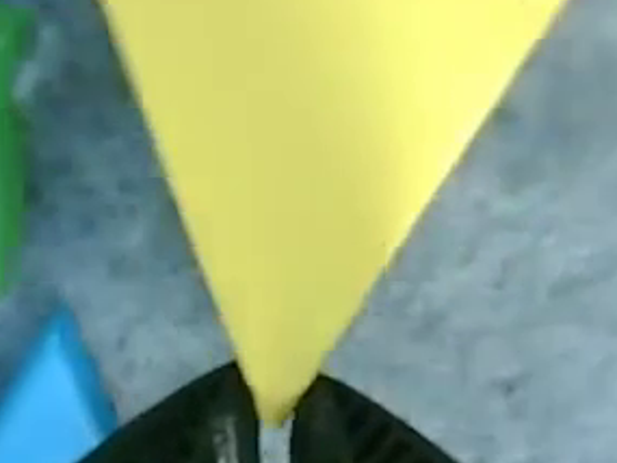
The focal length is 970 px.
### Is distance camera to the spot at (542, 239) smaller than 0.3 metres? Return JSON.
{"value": true}

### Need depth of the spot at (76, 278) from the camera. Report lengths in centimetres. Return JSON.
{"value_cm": 12.8}

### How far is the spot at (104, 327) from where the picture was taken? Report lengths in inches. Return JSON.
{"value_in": 5.2}

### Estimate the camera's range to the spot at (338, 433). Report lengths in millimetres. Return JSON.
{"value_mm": 109}

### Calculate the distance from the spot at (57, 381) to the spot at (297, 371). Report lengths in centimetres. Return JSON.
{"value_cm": 3.4}

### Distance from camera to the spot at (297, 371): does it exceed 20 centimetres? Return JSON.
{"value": false}

